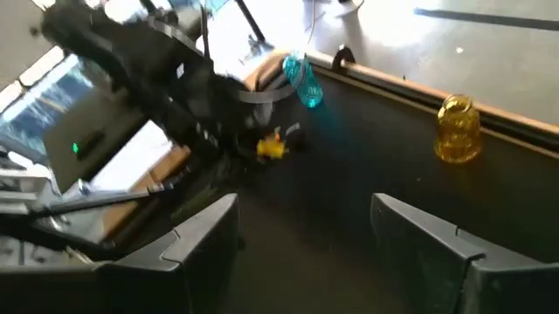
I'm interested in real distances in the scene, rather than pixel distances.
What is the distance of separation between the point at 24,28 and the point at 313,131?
2.94 m

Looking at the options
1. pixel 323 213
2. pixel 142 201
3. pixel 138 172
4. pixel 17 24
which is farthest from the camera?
pixel 17 24

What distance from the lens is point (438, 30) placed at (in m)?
1.88

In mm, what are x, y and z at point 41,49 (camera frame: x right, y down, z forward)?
(-2106, -935, 2425)

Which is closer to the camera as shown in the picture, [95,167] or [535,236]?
[535,236]

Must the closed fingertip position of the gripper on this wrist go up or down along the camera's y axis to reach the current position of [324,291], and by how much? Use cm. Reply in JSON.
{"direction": "down", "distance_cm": 19.2}

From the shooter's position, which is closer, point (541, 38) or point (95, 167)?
point (95, 167)

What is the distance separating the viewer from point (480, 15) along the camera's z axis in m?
1.78

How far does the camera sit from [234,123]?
429 mm

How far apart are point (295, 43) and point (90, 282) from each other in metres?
2.74

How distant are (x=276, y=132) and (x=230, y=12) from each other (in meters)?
3.16

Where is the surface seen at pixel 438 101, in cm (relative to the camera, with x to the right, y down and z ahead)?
(28.6, -10.4, 52.6)

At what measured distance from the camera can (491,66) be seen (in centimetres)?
154.5

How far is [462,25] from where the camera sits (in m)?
1.80

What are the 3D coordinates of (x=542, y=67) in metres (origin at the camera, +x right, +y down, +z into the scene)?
(1.292, -0.452, 1.412)

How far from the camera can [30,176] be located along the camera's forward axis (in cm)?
209.1

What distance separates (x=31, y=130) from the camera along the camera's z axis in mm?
2672

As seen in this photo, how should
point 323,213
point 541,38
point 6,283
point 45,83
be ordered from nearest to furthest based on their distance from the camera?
1. point 6,283
2. point 323,213
3. point 541,38
4. point 45,83

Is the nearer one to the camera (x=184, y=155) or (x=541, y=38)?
(x=184, y=155)

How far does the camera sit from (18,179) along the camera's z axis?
205.0 cm

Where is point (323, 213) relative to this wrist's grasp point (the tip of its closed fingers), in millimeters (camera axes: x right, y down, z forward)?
(60, 84, 410)

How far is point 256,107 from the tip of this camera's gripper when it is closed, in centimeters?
33.8

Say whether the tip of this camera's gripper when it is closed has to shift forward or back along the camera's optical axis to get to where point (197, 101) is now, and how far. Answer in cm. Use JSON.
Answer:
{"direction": "forward", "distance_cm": 26.7}

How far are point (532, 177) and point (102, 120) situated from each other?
3.927 feet

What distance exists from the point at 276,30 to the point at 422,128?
8.805 feet

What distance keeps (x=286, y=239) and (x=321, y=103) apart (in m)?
0.34

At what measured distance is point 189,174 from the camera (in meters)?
0.74
